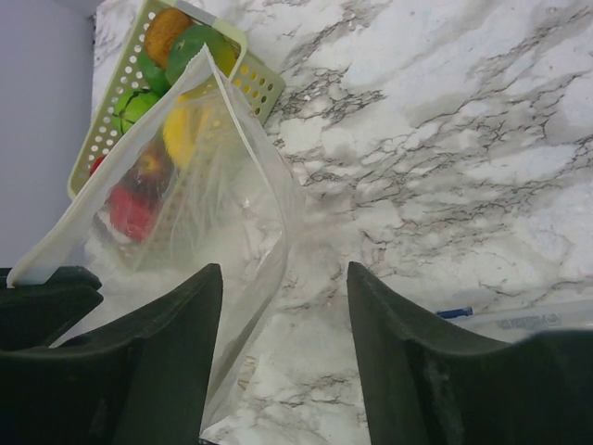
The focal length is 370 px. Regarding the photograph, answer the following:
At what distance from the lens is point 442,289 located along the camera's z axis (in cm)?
31.1

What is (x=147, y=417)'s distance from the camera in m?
0.077

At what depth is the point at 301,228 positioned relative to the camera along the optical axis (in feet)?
1.288

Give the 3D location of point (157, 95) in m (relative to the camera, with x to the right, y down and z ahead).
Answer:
(-0.181, -0.165, 0.463)

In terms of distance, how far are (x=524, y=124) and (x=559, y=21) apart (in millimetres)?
81

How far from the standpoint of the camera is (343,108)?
1.235ft

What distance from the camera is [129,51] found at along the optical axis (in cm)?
46.4

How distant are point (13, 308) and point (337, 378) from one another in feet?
0.951

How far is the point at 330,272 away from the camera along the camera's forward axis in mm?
371

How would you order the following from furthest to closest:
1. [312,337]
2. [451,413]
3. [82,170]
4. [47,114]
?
[47,114] → [82,170] → [312,337] → [451,413]

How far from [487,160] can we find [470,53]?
97mm

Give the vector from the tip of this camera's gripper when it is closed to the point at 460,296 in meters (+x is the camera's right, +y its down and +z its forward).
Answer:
(0.142, 0.040, 0.154)

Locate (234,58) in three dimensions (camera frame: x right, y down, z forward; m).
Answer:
(-0.065, -0.169, 0.369)

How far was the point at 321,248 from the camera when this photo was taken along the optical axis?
377 mm

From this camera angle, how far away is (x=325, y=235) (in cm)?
37.7

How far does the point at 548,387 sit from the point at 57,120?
813mm

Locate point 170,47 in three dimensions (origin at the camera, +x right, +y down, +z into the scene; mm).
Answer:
(-140, -192, 392)

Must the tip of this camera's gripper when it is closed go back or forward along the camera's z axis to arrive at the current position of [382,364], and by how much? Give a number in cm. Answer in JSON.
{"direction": "back", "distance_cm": 5.8}

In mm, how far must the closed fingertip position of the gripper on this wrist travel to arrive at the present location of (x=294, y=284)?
247

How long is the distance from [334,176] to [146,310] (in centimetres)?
29.9

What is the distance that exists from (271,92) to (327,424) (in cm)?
35.5

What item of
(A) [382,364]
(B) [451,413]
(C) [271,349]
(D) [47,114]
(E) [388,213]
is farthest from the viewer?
(D) [47,114]

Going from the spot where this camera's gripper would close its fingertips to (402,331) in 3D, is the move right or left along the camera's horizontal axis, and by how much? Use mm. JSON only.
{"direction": "right", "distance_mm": 29}

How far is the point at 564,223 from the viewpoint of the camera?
0.268 m

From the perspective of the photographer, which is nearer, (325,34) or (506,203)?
(506,203)

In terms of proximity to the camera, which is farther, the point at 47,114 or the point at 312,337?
the point at 47,114

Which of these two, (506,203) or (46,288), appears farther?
(506,203)
